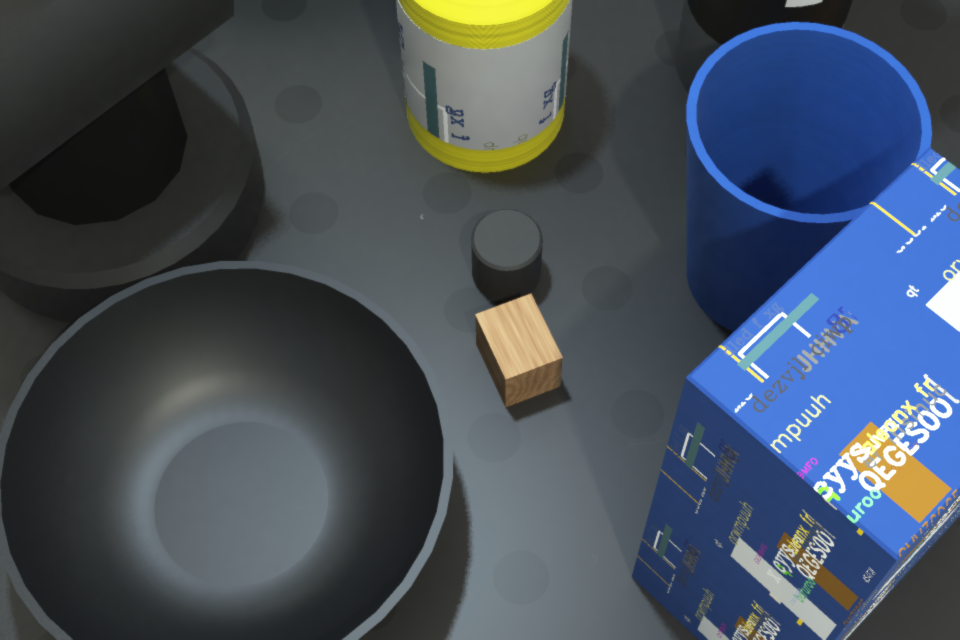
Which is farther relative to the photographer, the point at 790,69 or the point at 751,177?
the point at 751,177

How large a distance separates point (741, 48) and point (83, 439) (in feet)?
0.819

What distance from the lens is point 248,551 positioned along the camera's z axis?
18.86 inches

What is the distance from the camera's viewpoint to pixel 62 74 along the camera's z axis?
41.5 cm

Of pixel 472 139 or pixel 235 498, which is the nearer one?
pixel 235 498

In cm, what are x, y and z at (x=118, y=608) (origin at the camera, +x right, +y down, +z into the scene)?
(-11.4, 9.1, 46.0)

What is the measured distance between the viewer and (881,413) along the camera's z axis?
33.6cm

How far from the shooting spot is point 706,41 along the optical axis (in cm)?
53.4

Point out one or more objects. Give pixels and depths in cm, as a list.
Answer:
- cup [789, 152]: 50.7 cm
- cylinder [506, 254]: 50.6 cm

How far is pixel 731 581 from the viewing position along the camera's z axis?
0.409 meters

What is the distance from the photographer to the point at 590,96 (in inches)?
22.32

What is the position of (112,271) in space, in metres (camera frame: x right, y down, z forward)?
(-0.124, -0.016, 0.493)

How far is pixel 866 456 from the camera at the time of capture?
0.331 m

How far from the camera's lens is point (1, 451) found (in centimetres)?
45.7

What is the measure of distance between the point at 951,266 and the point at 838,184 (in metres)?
0.154

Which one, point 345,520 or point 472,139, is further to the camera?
point 472,139

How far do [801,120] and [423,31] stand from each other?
131 millimetres

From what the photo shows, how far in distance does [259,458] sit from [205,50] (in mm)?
179
